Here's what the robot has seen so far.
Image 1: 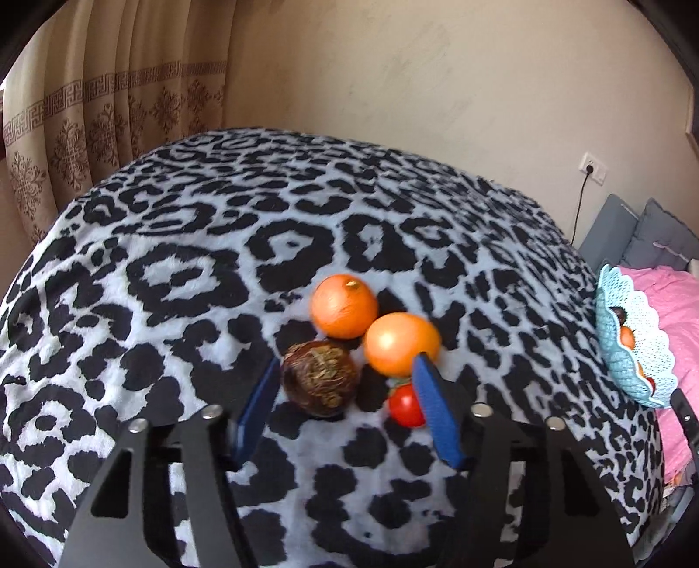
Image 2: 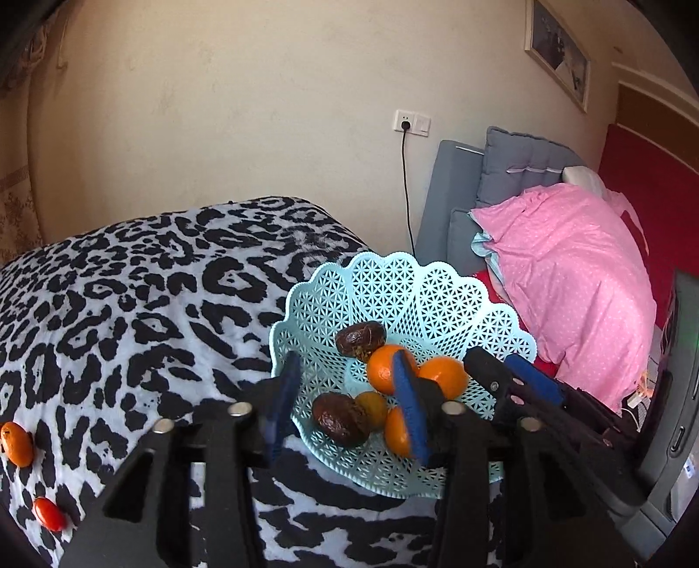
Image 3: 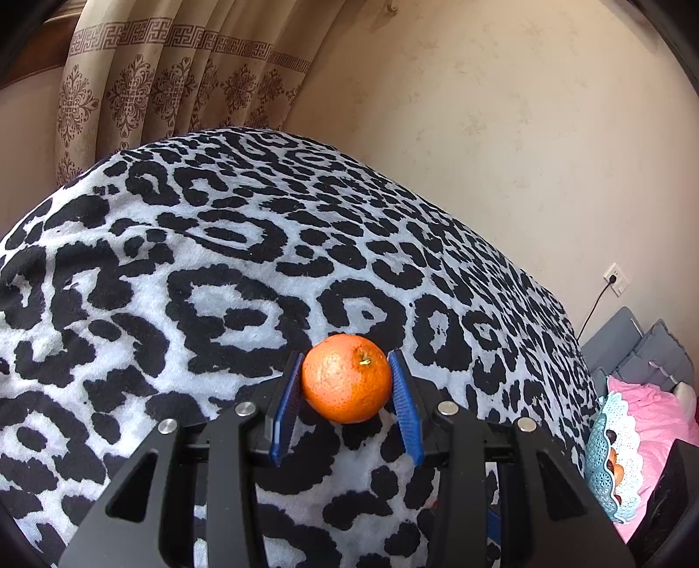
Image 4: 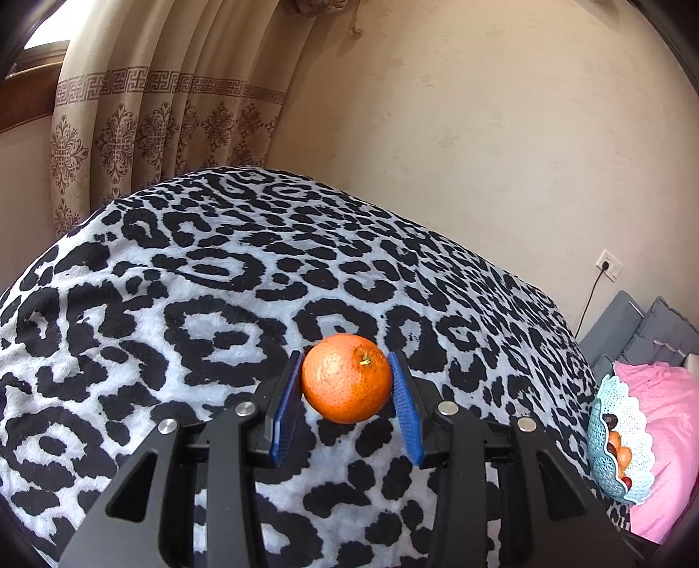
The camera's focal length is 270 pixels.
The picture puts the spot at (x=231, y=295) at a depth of 7.6 inches.
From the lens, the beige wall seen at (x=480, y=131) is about 29.3 inches away.
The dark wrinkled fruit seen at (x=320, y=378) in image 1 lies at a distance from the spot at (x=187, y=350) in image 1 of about 3.2 inches.
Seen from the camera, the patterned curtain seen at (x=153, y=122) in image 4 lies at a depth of 14.2 inches.
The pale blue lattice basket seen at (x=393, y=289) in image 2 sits 10.4 inches from the camera.
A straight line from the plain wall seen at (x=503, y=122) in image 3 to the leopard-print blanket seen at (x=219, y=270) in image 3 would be 38.6 inches long.
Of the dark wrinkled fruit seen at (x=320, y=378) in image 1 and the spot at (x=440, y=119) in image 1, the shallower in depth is the dark wrinkled fruit seen at (x=320, y=378) in image 1.
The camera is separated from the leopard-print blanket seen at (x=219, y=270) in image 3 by 6.1 inches.
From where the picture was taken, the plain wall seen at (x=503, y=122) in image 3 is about 26.5 inches away.
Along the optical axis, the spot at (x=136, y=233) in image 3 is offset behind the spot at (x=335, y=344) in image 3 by 0.8 inches.
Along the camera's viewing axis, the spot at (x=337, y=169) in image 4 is 37.6 inches out.
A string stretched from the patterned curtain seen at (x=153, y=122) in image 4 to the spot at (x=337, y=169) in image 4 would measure 27.7 inches.
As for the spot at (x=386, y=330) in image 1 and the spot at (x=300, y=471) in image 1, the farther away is the spot at (x=386, y=330) in image 1.
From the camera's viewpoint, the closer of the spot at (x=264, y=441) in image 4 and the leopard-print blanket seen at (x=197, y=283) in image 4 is the spot at (x=264, y=441) in image 4.
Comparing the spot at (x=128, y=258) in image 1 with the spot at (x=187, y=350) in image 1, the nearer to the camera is the spot at (x=187, y=350) in image 1.
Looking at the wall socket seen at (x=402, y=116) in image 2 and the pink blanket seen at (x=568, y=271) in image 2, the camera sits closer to the pink blanket.
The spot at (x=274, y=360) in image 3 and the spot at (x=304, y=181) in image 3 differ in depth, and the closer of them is the spot at (x=274, y=360) in image 3.
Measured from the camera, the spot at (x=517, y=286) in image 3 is 15.6 inches away.
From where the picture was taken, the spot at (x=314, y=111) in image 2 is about 30.9 inches away.
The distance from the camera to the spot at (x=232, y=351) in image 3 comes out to 5.3 inches.
